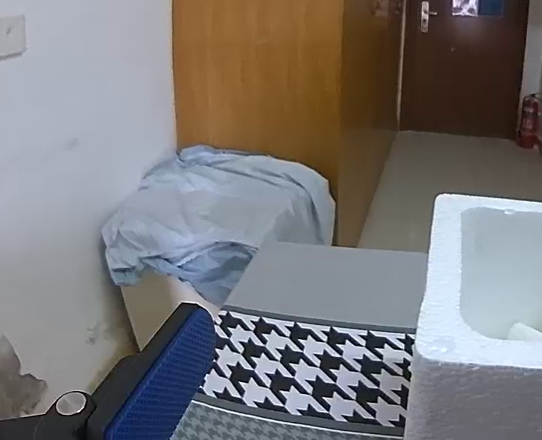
(1) The spot at pixel [324, 365] vs the spot at pixel [334, 222]: is the first one farther from the camera?
Solution: Nope.
(2) Hey, which is nearer the camera, the spot at pixel [139, 130] or the spot at pixel [49, 177]?
Solution: The spot at pixel [49, 177].
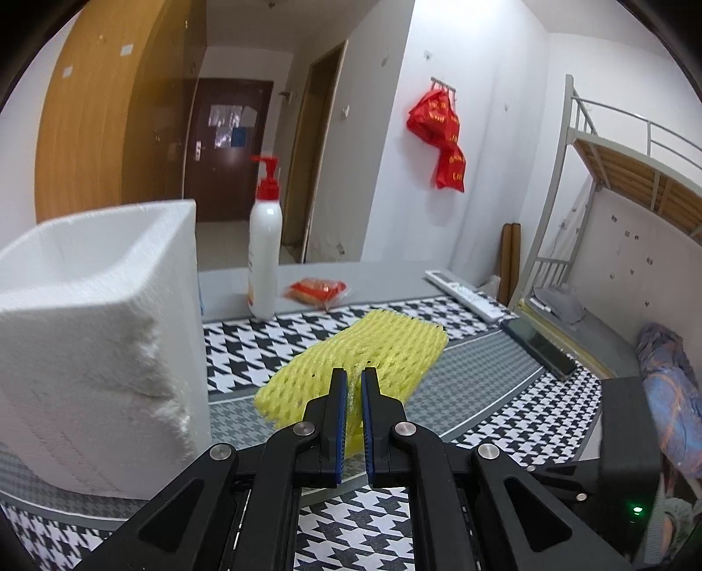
(3) The spot at pixel [471, 217] vs the spot at pixel [516, 432]: is the first one farther from the camera?
Solution: Yep.
(4) Hey, which is nearer the camera, the spot at pixel [328, 427] or the spot at pixel [517, 190]?
Solution: The spot at pixel [328, 427].
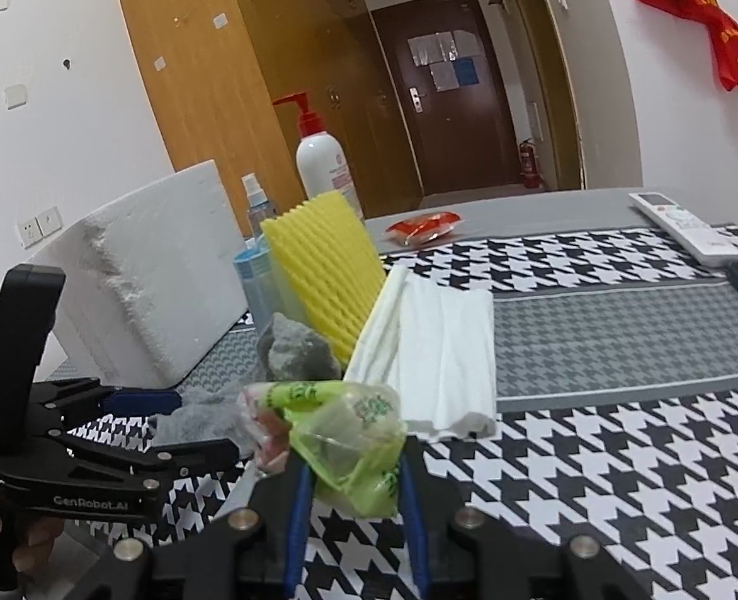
(5) The spot at pixel [29, 307] vs the spot at pixel [305, 87]: is the first one farther from the camera?
Solution: Nope.
(6) Hey, which is nearer the camera, the spot at pixel [461, 67] or the spot at pixel [160, 576]?
Solution: The spot at pixel [160, 576].
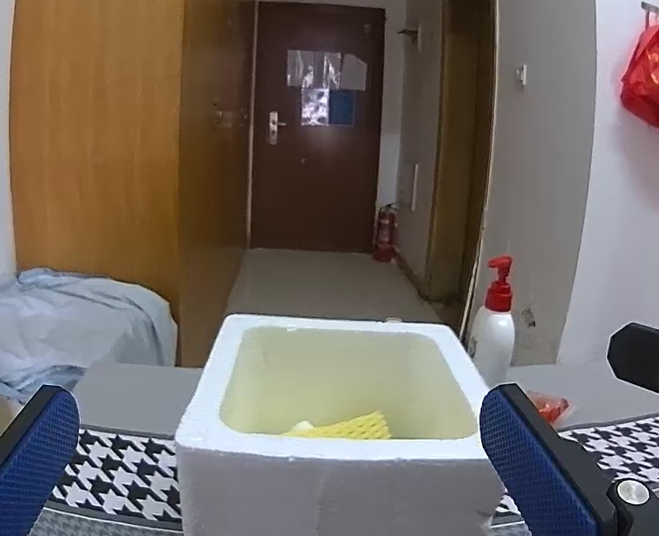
(7) The spot at pixel [211, 460] vs the spot at pixel [598, 141]: is the first one farther from the camera?
Solution: Nope.
(8) Hey, which is nearer the camera, the spot at pixel [297, 461] or the spot at pixel [384, 262]?
Solution: The spot at pixel [297, 461].
